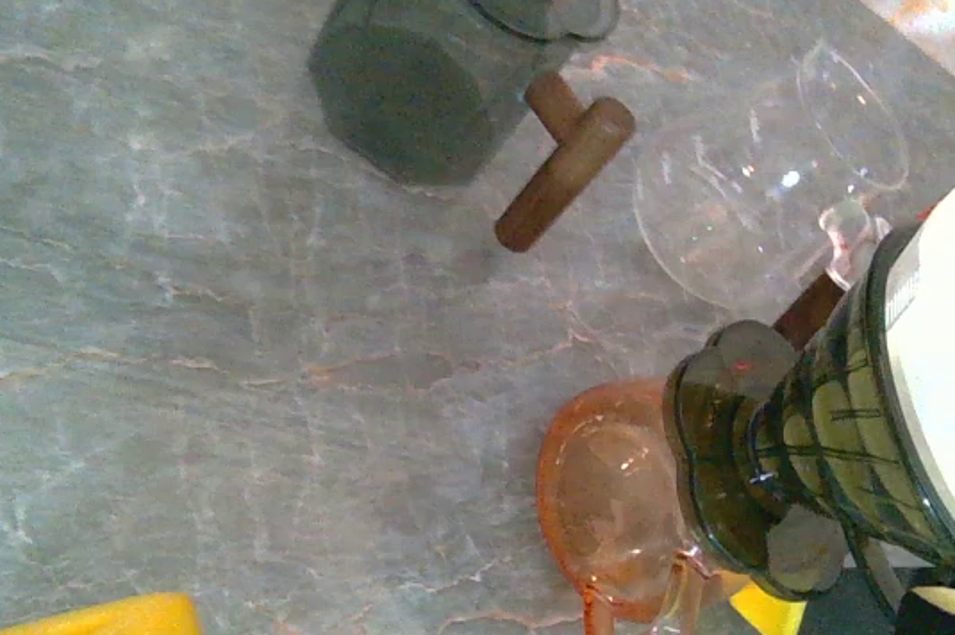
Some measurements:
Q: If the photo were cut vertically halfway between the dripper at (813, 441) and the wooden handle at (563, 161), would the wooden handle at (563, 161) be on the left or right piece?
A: left
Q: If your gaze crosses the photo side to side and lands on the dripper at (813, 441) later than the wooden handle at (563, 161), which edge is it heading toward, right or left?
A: right
